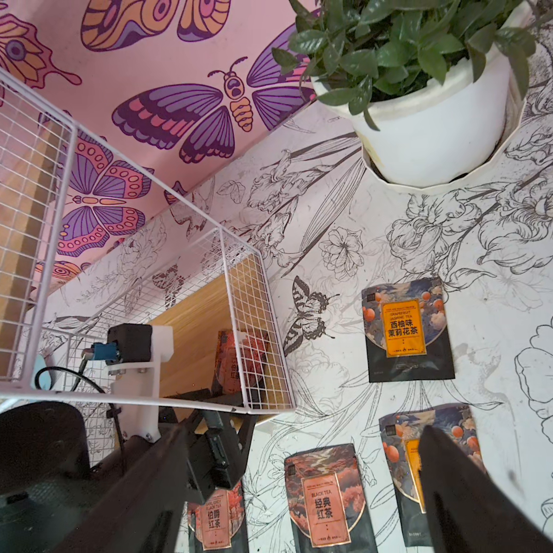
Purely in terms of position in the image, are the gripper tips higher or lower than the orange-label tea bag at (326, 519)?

The gripper tips are higher in the image.

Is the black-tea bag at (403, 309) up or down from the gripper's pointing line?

To aim directly at the black-tea bag at (403, 309), the end effector must shift, in its own frame, down.

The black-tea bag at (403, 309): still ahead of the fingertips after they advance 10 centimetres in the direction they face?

Yes.

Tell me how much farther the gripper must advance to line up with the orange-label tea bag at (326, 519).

Around 97 millimetres to go.

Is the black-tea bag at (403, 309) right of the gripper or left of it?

Right.

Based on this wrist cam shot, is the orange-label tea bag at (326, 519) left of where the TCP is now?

No.

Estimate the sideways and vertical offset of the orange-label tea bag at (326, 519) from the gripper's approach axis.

Go 21 millimetres to the right and 228 millimetres down.

